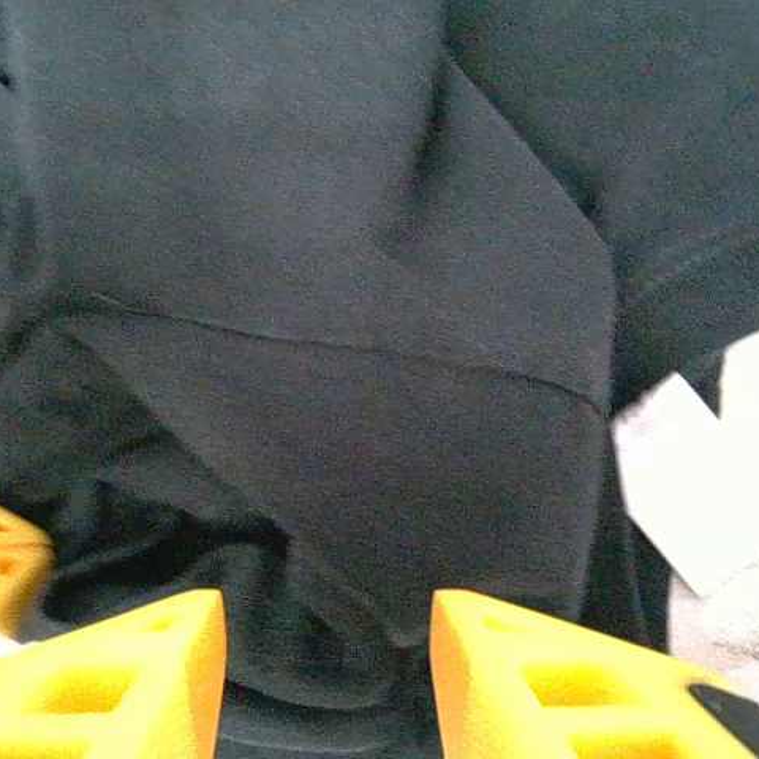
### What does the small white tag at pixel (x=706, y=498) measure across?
roughly 1.3 inches

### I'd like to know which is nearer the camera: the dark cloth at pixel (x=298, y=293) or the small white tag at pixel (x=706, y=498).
the dark cloth

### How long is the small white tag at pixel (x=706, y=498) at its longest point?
roughly 1.8 inches

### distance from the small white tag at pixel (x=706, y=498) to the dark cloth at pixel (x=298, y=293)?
roughly 4.5 inches

